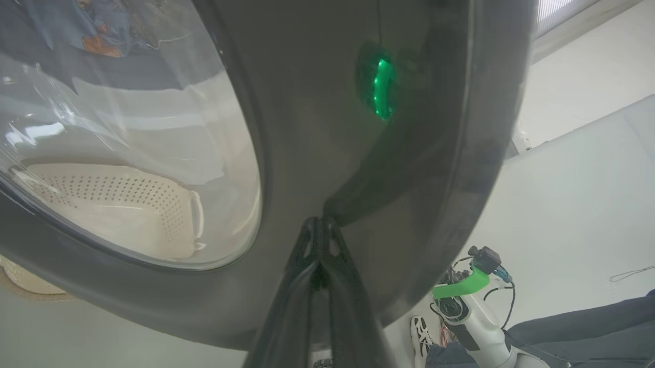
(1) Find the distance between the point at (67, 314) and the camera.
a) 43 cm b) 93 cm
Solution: a
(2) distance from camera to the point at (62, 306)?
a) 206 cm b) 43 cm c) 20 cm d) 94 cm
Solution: b
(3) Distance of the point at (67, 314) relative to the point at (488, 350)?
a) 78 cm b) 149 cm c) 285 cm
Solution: a
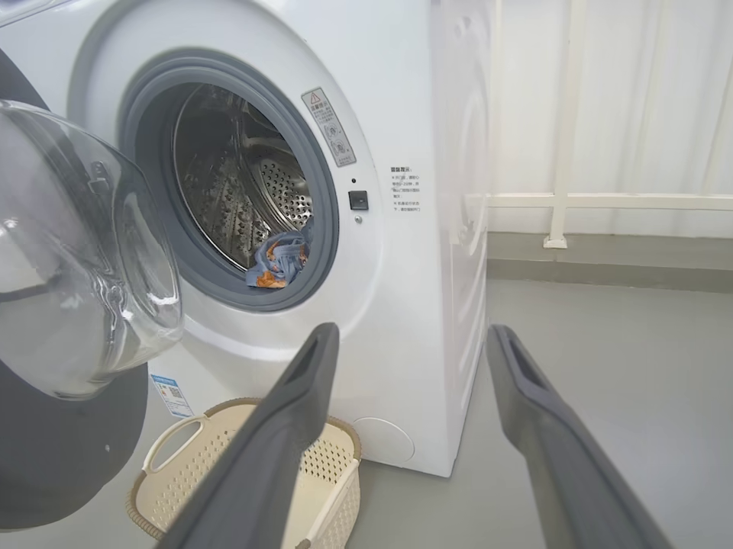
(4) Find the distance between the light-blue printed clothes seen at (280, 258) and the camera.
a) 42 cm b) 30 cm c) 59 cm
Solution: c
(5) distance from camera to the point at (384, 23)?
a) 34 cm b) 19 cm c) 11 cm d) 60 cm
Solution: a
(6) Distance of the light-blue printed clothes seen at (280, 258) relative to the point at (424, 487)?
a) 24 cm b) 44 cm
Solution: b
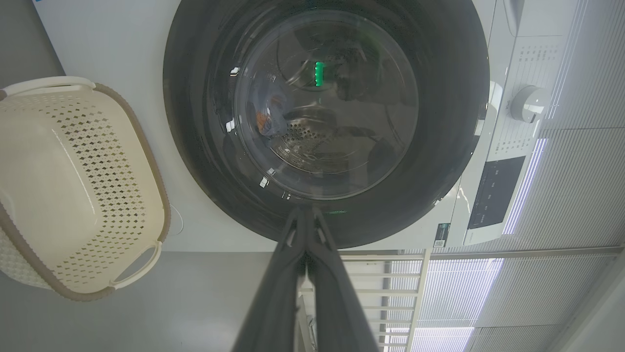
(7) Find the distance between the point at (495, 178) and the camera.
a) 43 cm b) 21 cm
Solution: a
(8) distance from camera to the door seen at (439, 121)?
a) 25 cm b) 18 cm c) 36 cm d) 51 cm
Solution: c
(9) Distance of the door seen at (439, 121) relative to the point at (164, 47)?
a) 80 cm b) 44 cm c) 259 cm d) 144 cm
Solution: b
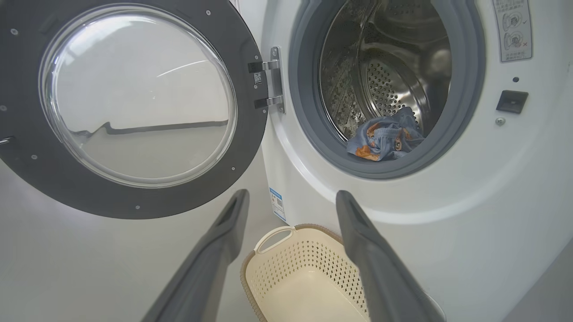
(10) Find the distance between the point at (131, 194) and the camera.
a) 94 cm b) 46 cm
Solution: b
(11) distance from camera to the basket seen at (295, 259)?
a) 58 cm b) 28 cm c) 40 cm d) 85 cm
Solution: a
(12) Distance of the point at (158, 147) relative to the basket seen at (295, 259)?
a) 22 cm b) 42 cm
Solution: b
